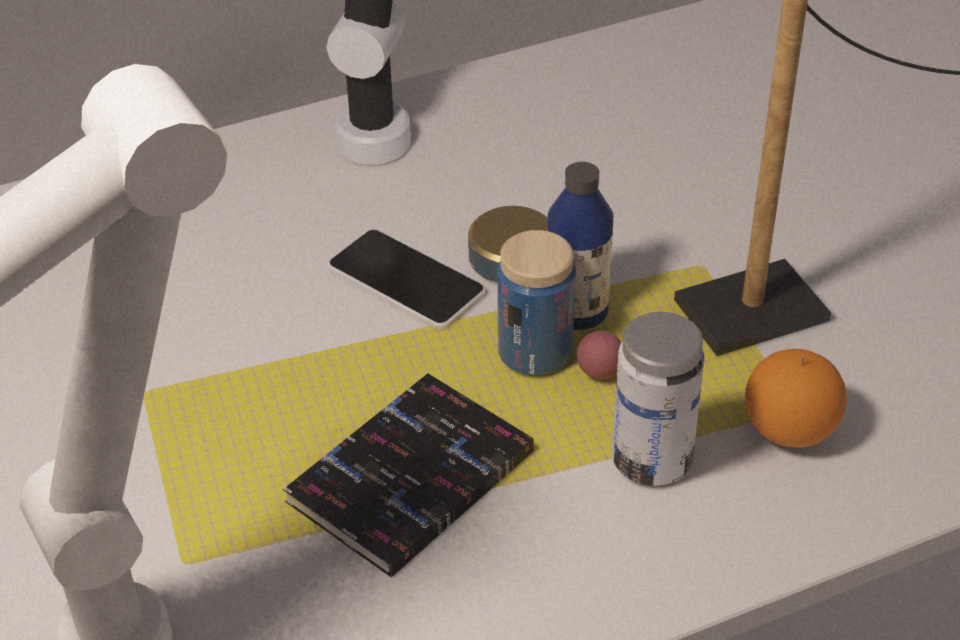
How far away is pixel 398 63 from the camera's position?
3.326 meters

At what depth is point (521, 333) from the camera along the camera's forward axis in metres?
1.367

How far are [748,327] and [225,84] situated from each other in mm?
2065

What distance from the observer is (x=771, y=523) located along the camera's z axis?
1.279 meters

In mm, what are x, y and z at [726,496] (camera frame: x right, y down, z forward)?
(203, 145, 1301)

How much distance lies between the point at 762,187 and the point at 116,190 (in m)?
0.641

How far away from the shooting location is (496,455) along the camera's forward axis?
131.6cm

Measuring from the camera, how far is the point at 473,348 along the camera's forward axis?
4.700 feet

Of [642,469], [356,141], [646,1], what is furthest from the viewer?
[646,1]

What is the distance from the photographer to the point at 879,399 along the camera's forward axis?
54.32 inches

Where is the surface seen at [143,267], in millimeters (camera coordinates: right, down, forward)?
(-204, -32, 958)

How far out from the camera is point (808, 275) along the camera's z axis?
4.923 ft

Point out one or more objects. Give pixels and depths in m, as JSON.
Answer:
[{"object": "phone", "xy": [407, 279], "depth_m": 1.490}, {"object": "bottle", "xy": [586, 240], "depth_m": 1.376}]

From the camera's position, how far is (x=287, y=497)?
4.260 ft

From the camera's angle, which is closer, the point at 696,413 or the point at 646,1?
the point at 696,413

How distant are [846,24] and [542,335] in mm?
682

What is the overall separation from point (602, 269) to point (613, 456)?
182 mm

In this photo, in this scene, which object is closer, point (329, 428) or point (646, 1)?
point (329, 428)
